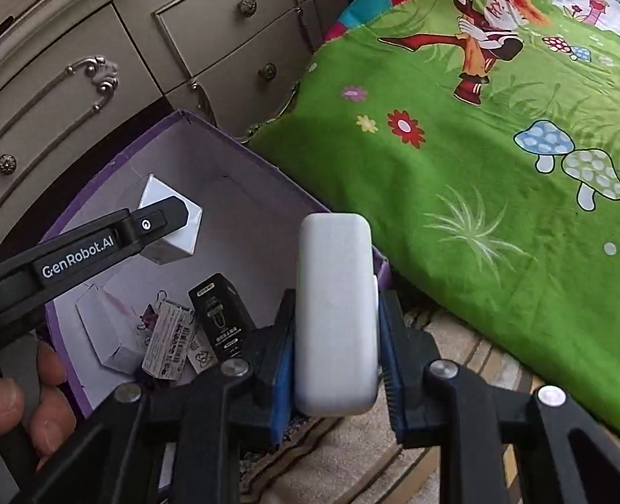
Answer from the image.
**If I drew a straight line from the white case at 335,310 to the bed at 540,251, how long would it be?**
6.7 inches

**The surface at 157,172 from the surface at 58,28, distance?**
8.4 inches

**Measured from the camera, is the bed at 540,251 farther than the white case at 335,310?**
yes

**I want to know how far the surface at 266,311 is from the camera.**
13.6 inches

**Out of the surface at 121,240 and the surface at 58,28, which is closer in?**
the surface at 121,240

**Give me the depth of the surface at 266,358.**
3.4 inches

